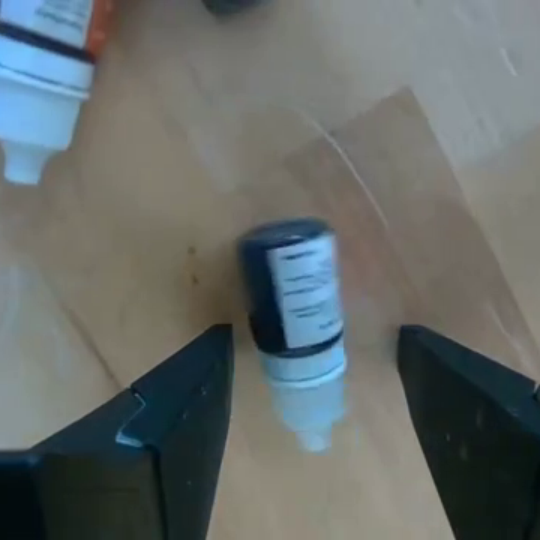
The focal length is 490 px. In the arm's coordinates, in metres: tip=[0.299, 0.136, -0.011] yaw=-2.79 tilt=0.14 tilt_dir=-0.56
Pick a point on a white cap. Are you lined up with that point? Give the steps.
White cap: pixel (309, 399)
Spot straight below the gripper: (328, 353)
Offset right in the image ≈ -0.003 m
Offset up in the image ≈ -0.005 m
Image right, in the arm's axes = (cos(yaw), sin(yaw)) = (cos(-2.79), sin(-2.79)) = (-0.939, -0.344)
Image up, in the arm's axes = (-sin(yaw), cos(yaw)) = (0.344, -0.939)
Move = offset right × image right + offset up × image up = -0.003 × (-0.939, -0.344) + (-0.005) × (0.344, -0.939) = (0.001, 0.006) m
Target = tip + move = (0.299, 0.136) + (0.001, 0.006) = (0.300, 0.142) m
Length of the move = √(0.001² + 0.006²) = 0.006 m
Lined up (within 0.02 m)? 0.006 < 0.02, so yes
